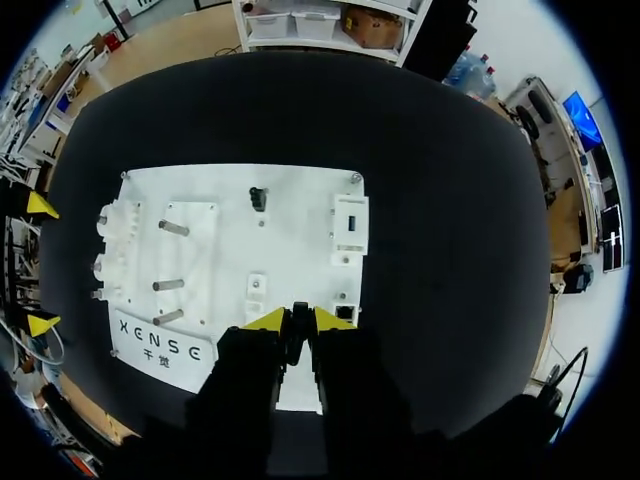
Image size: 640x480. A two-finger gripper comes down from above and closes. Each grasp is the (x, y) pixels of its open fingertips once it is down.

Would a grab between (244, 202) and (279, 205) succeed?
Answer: Yes

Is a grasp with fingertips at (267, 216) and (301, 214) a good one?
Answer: No

